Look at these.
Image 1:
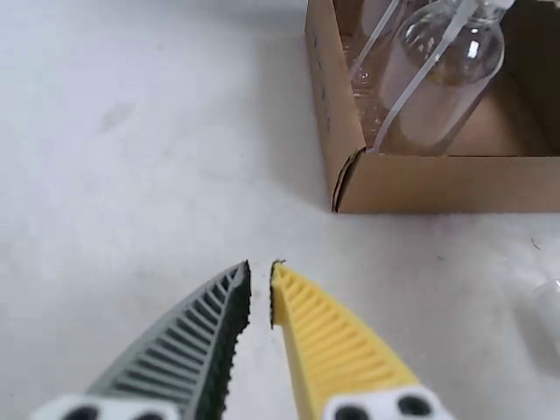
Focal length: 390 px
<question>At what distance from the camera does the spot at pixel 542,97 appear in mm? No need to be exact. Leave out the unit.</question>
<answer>261</answer>
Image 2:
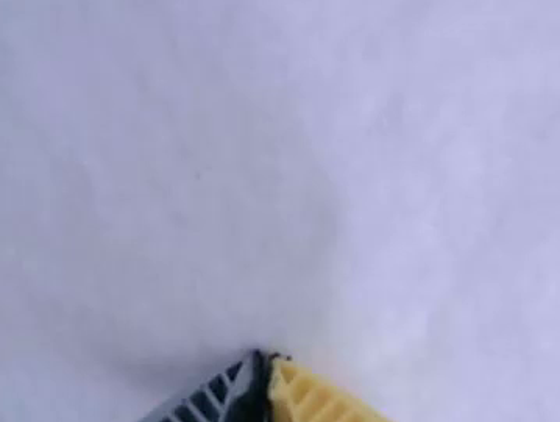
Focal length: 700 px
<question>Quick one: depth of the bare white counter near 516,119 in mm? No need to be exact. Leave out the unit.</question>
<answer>114</answer>
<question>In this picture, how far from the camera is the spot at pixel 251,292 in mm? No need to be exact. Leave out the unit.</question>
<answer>119</answer>
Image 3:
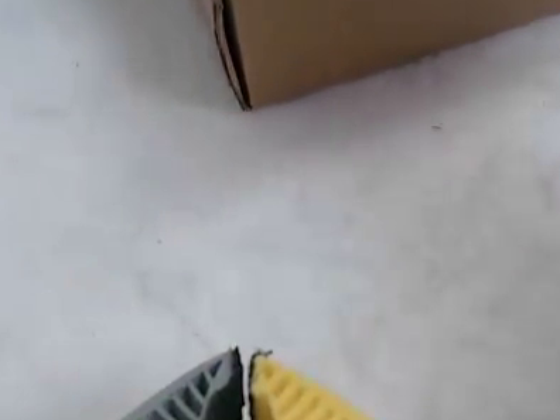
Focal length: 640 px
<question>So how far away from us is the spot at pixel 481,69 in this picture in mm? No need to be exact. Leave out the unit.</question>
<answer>215</answer>
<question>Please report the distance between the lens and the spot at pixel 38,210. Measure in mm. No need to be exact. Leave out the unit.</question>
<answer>200</answer>
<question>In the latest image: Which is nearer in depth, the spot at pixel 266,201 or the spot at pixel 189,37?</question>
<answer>spot at pixel 266,201</answer>
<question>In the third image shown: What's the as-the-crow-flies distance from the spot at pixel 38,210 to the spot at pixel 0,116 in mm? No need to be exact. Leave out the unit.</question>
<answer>41</answer>
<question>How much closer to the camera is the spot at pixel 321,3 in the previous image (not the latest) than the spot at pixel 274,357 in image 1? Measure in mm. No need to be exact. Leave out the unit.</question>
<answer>62</answer>
